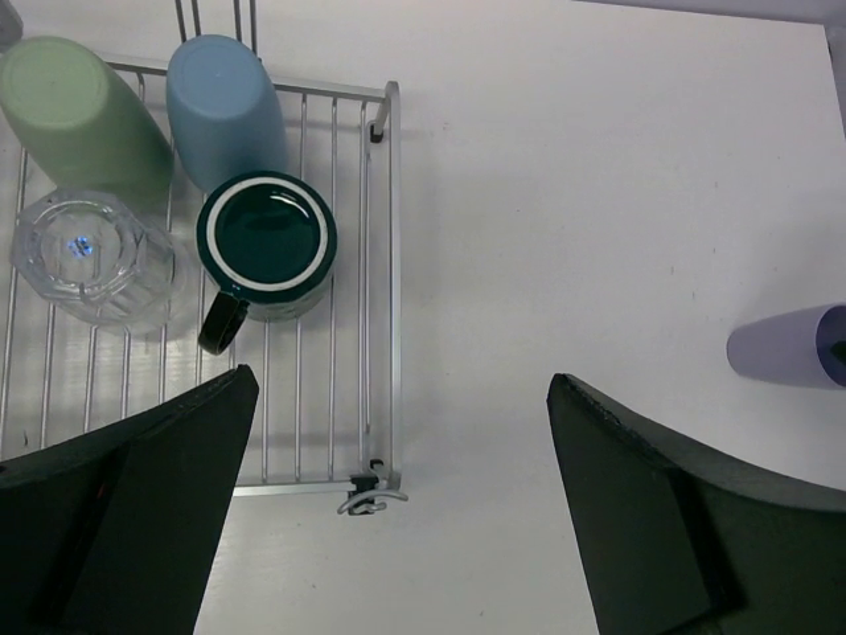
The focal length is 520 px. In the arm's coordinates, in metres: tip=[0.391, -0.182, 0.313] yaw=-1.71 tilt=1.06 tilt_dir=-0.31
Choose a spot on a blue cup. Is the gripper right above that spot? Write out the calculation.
Blue cup: at (228, 126)
Going straight down, the gripper lands at: (312, 394)
Error right in the picture ~ -0.066 m
Error up in the picture ~ 0.148 m
Picture right, in the arm's axes = (cos(yaw), sin(yaw)) = (cos(-1.71), sin(-1.71)) = (-0.139, -0.990)
Picture up, in the arm's axes = (-sin(yaw), cos(yaw)) = (0.990, -0.139)
Move = error right * picture right + error up * picture up = -0.066 * (-0.139, -0.990) + 0.148 * (0.990, -0.139) = (0.156, 0.045) m
New position = tip + move = (0.391, -0.182) + (0.156, 0.045) = (0.547, -0.137) m
Distance to move = sqrt(0.156**2 + 0.045**2) = 0.162 m
Lined up (within 0.02 m)? 0.162 >= 0.02, so no
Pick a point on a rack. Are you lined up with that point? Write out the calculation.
Rack: at (327, 422)
Going straight down, the gripper lands at: (312, 394)
Error right in the picture ~ 0.013 m
Error up in the picture ~ -0.022 m
Picture right, in the arm's axes = (cos(yaw), sin(yaw)) = (cos(-1.71), sin(-1.71)) = (-0.139, -0.990)
Picture up, in the arm's axes = (-sin(yaw), cos(yaw)) = (0.990, -0.139)
Move = error right * picture right + error up * picture up = 0.013 * (-0.139, -0.990) + (-0.022) * (0.990, -0.139) = (-0.024, -0.010) m
New position = tip + move = (0.391, -0.182) + (-0.024, -0.010) = (0.367, -0.192) m
Distance to move = sqrt((-0.024)**2 + (-0.010)**2) = 0.026 m
Lined up (within 0.02 m)? 0.026 >= 0.02, so no
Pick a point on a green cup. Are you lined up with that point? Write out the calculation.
Green cup: at (86, 128)
Going straight down, the gripper lands at: (312, 394)
Error right in the picture ~ -0.137 m
Error up in the picture ~ 0.136 m
Picture right, in the arm's axes = (cos(yaw), sin(yaw)) = (cos(-1.71), sin(-1.71)) = (-0.139, -0.990)
Picture up, in the arm's axes = (-sin(yaw), cos(yaw)) = (0.990, -0.139)
Move = error right * picture right + error up * picture up = -0.137 * (-0.139, -0.990) + 0.136 * (0.990, -0.139) = (0.154, 0.117) m
New position = tip + move = (0.391, -0.182) + (0.154, 0.117) = (0.545, -0.065) m
Distance to move = sqrt(0.154**2 + 0.117**2) = 0.193 m
Lined up (within 0.02 m)? 0.193 >= 0.02, so no
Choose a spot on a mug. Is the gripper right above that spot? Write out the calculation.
Mug: at (266, 228)
Going straight down, the gripper lands at: (312, 394)
Error right in the picture ~ -0.043 m
Error up in the picture ~ 0.096 m
Picture right, in the arm's axes = (cos(yaw), sin(yaw)) = (cos(-1.71), sin(-1.71)) = (-0.139, -0.990)
Picture up, in the arm's axes = (-sin(yaw), cos(yaw)) = (0.990, -0.139)
Move = error right * picture right + error up * picture up = -0.043 * (-0.139, -0.990) + 0.096 * (0.990, -0.139) = (0.101, 0.029) m
New position = tip + move = (0.391, -0.182) + (0.101, 0.029) = (0.492, -0.153) m
Distance to move = sqrt(0.101**2 + 0.029**2) = 0.105 m
Lined up (within 0.02 m)? 0.105 >= 0.02, so no
